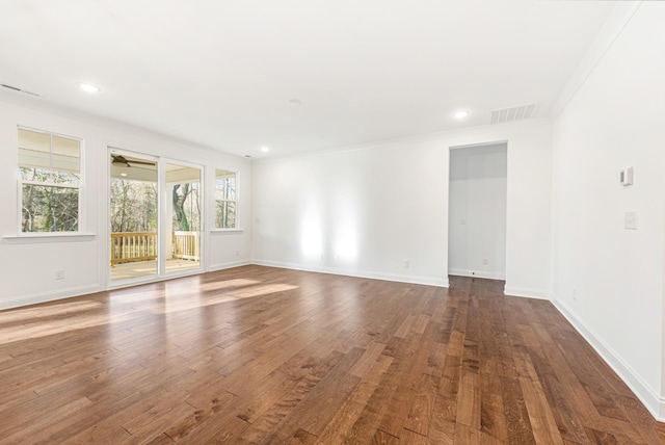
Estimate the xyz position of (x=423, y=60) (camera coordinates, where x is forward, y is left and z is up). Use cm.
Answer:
(254, -85, 151)

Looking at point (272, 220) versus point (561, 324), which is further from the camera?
point (272, 220)

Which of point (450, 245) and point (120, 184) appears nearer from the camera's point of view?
point (120, 184)

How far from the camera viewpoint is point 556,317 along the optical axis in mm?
3127

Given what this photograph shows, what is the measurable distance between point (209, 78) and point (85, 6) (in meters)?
1.05

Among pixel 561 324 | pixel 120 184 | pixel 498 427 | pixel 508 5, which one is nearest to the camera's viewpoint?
pixel 498 427

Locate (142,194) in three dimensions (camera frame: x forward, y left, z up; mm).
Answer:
(4887, 3422, 497)

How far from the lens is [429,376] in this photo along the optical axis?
1931mm

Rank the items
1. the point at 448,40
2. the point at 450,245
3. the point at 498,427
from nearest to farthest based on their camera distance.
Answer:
the point at 498,427 < the point at 448,40 < the point at 450,245

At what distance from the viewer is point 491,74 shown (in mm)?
2760

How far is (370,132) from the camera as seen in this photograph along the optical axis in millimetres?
4621

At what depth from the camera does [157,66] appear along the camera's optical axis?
8.71 feet

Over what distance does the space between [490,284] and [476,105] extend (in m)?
3.04

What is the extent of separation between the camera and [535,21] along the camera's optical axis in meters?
2.03

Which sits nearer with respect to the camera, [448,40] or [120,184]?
[448,40]

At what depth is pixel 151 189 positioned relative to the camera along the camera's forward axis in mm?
4941

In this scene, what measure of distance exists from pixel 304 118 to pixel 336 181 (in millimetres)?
1873

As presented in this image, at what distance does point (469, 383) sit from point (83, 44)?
4083 millimetres

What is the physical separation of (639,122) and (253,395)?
3063 mm

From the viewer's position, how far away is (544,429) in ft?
4.69

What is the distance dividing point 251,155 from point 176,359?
497 centimetres

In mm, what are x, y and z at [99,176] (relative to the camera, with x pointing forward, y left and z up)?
(4113, 3544, 702)

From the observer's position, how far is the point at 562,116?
3400 millimetres
